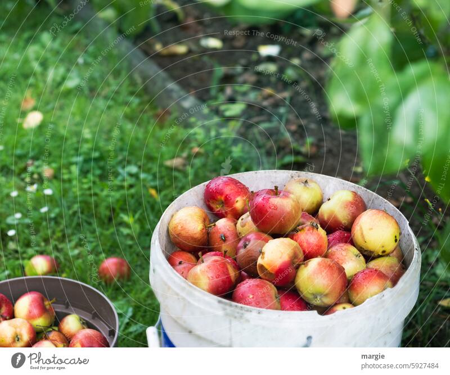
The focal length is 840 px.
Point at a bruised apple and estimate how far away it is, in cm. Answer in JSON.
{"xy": [274, 211], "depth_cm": 107.7}
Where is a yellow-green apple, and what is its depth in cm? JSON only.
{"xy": [320, 281], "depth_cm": 102.1}
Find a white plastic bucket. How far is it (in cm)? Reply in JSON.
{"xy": [278, 325], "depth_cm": 97.0}
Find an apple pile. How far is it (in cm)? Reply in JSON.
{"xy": [286, 247], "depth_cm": 104.0}
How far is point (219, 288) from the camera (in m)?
1.039
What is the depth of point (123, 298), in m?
1.418
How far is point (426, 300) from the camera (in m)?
1.345
